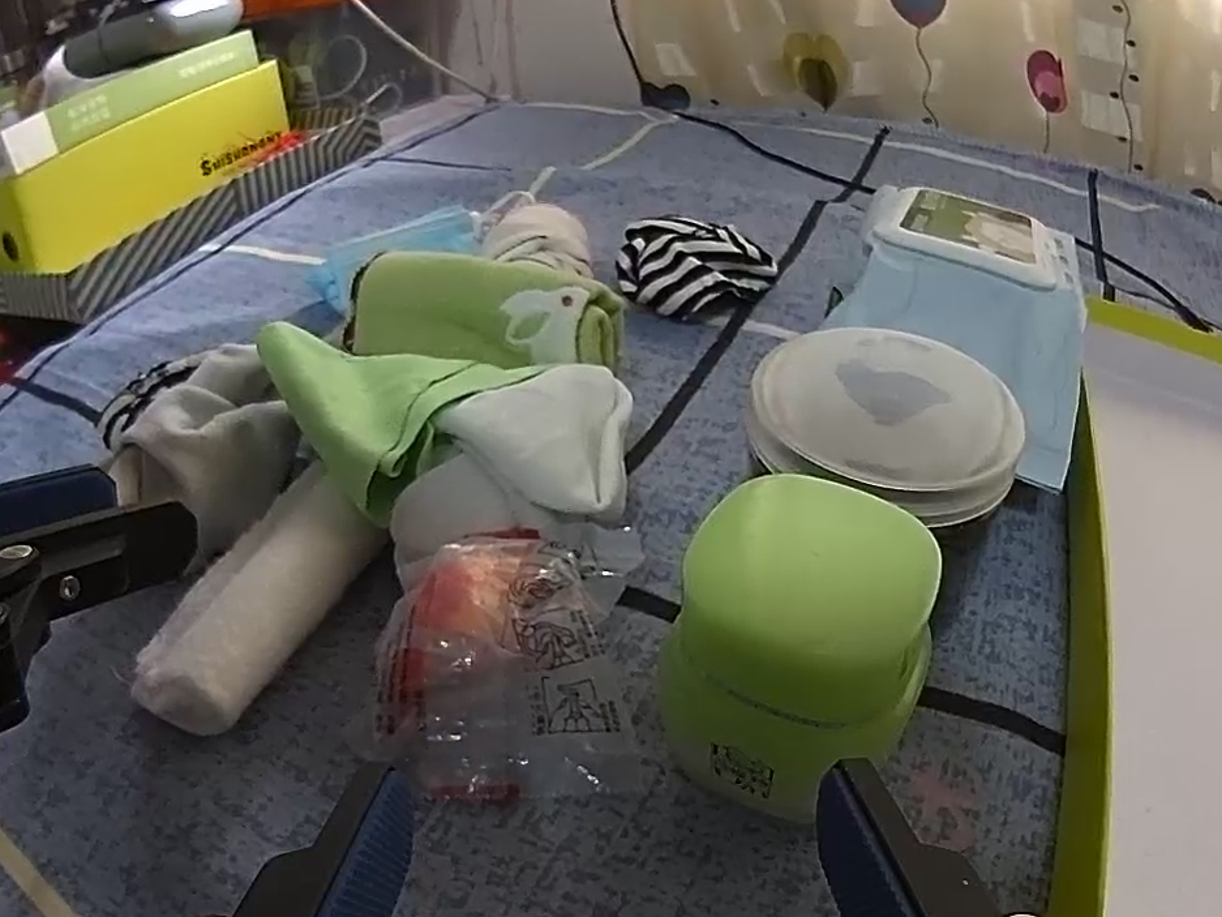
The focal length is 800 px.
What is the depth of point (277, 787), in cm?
18.0
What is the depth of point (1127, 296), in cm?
35.0
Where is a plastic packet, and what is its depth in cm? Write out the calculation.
Location: (498, 695)
Edge pixels: (488, 539), (509, 798)
Span in pixels = √((509 − 488)² + (798 − 539)²) = 260 px
Real span ≈ 6.2 cm
Depth = focal length × real span / span in pixels = 800 × 6.2 / 260 = 19.1 cm
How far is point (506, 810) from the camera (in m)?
0.177
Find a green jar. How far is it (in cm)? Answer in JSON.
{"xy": [796, 655], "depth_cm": 13.4}
